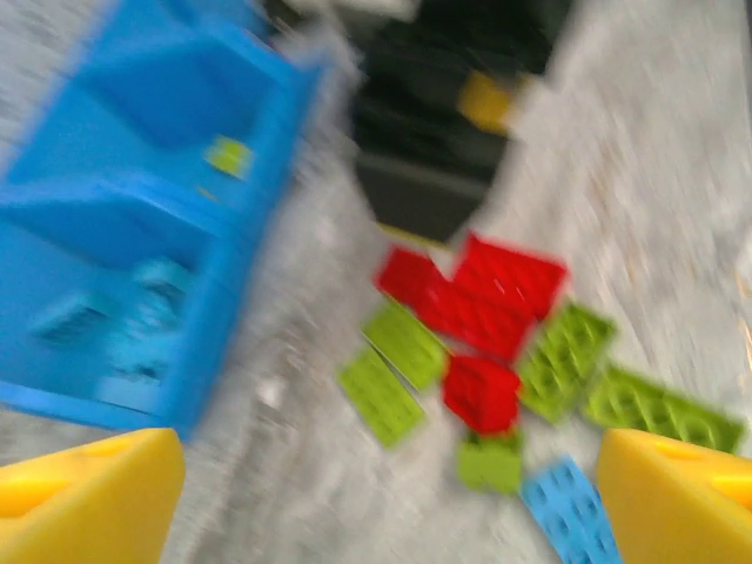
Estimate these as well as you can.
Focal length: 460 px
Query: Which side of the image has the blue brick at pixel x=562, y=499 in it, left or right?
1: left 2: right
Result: 2: right
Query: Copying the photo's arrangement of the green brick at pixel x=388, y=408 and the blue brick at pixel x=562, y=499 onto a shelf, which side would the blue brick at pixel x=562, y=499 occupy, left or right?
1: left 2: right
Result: 2: right
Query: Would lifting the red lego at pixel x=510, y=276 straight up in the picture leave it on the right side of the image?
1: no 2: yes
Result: 2: yes
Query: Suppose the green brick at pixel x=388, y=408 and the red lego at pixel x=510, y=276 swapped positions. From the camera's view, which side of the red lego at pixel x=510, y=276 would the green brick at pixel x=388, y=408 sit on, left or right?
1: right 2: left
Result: 1: right
